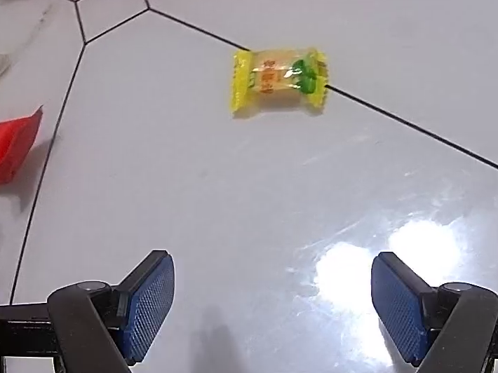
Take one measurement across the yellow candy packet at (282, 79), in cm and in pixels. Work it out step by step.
Physical span ≈ 4.5 cm
Edge pixels: (232, 81), (327, 78)
Span in pixels = √((327 - 232)² + (81 - 78)²) = 95 px
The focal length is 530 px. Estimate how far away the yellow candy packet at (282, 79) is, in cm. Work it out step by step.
Distance from the camera = focal length · physical span / span in pixels = 530 · 4.5 / 95 = 25.1 cm
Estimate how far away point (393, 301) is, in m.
0.11
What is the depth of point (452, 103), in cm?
22.8
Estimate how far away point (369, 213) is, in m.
0.21
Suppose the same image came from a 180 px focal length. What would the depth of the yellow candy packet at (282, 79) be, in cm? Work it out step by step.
Distance from the camera = focal length · physical span / span in pixels = 180 · 4.5 / 95 = 8.5 cm
